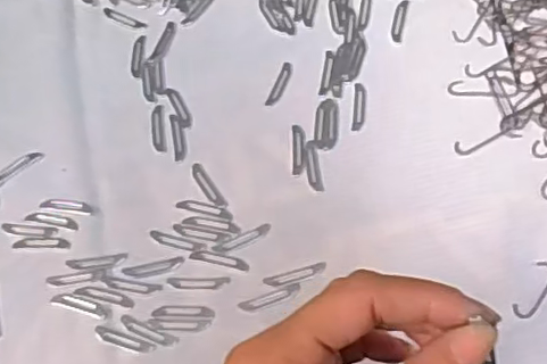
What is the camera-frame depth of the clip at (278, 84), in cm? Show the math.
Opposite edges: (290, 63), (269, 106)
True span parallel to the image plane ≈ 3.0 cm
Span in pixels = √((290 − 269)² + (106 − 63)²) = 48 px
Focal length ≈ 680 px
Depth = focal length × true span ÷ span in pixels = 680 × 3.0 ÷ 48 = 42.5 cm
